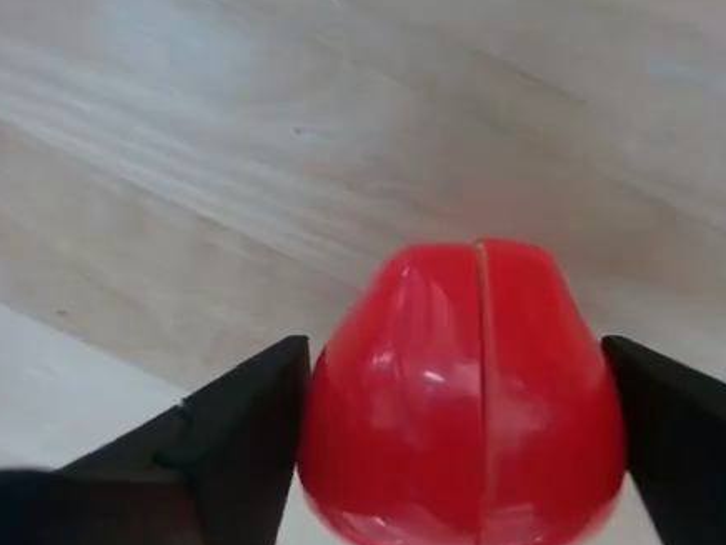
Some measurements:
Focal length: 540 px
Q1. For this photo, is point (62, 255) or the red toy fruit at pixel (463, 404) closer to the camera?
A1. the red toy fruit at pixel (463, 404)

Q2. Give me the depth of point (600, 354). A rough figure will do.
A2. 89 millimetres

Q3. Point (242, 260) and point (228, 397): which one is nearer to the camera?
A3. point (228, 397)

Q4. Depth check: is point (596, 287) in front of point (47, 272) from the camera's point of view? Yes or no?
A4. yes

